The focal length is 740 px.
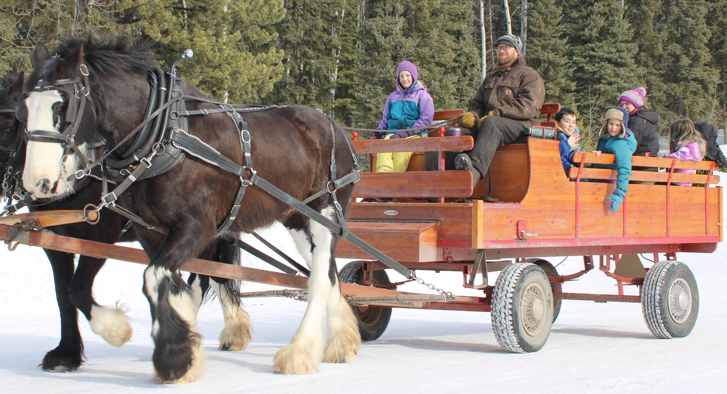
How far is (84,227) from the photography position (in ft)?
16.4

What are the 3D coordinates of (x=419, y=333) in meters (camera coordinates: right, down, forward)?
(0.54, 1.34, 7.24)

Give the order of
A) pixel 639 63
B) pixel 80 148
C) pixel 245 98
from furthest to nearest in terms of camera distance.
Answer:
pixel 639 63, pixel 245 98, pixel 80 148

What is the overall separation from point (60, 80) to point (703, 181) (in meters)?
6.16

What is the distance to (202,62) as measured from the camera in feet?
66.4

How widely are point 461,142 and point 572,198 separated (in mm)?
1175

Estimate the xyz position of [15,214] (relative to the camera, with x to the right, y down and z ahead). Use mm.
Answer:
(-2359, 116, 4971)

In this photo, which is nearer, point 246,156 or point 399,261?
point 246,156

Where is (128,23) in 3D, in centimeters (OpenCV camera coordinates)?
(-640, -473, 2006)

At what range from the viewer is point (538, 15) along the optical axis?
3466 centimetres

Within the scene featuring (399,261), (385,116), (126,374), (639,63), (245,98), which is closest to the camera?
(126,374)

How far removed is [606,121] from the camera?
6760 mm

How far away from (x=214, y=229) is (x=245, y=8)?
1901 cm

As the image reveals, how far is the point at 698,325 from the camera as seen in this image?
24.1ft

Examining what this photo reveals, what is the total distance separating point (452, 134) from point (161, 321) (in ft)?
9.29

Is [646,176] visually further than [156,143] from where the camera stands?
Yes

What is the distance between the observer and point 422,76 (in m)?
27.9

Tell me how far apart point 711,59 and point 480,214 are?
141ft

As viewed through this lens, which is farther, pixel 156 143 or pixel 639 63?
pixel 639 63

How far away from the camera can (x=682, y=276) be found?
6.87 m

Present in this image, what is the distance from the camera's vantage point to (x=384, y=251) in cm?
562

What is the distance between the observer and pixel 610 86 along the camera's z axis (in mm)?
33342

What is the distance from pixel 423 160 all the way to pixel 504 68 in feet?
3.68
